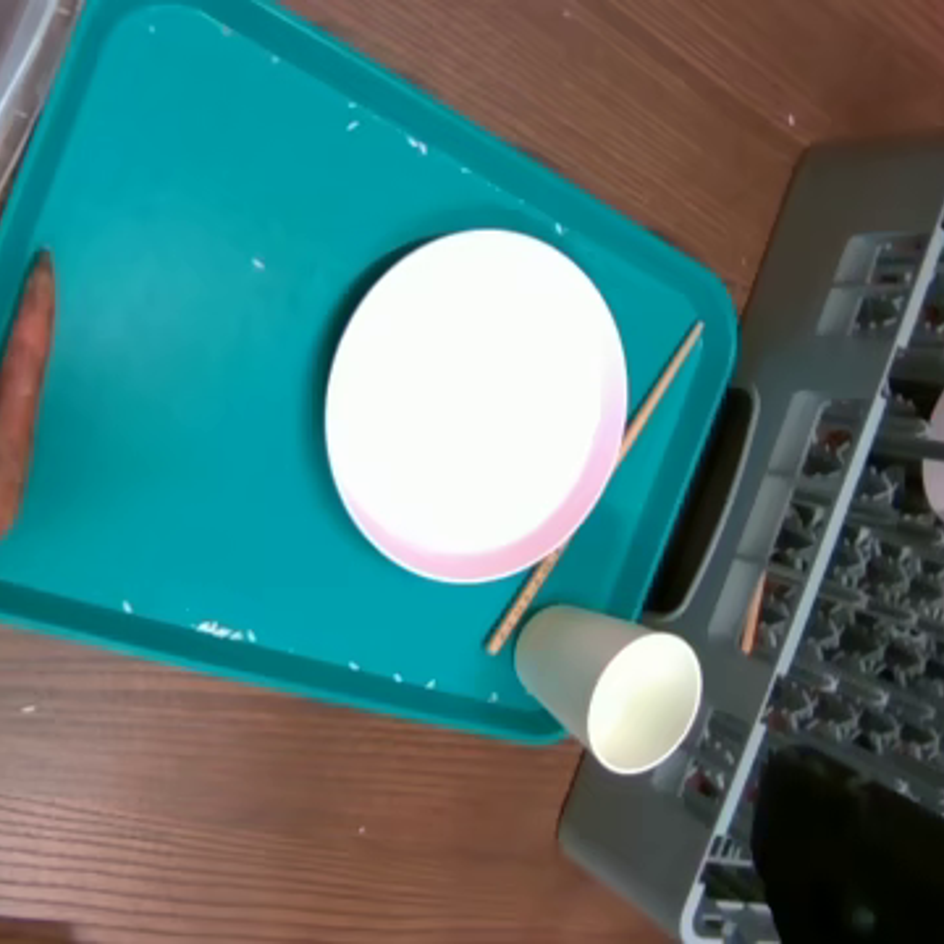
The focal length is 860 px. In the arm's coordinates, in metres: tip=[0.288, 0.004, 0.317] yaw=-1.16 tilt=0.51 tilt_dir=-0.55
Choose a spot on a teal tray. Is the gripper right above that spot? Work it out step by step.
Teal tray: pixel (247, 166)
Where the gripper would land: (53, 434)
Offset right in the image ≈ 0.092 m
Offset up in the image ≈ 0.123 m
Image right, in the arm's axes = (cos(yaw), sin(yaw)) = (cos(-1.16), sin(-1.16)) = (0.399, -0.917)
Image up, in the arm's axes = (-sin(yaw), cos(yaw)) = (0.917, 0.399)
Move = offset right × image right + offset up × image up = 0.092 × (0.399, -0.917) + 0.123 × (0.917, 0.399) = (0.149, -0.035) m
Target = tip + move = (0.288, 0.004) + (0.149, -0.035) = (0.437, -0.031) m
Length of the move = √(0.149² + (-0.035)²) = 0.153 m
Lined up (within 0.02 m)? 0.153 ≥ 0.02, so no
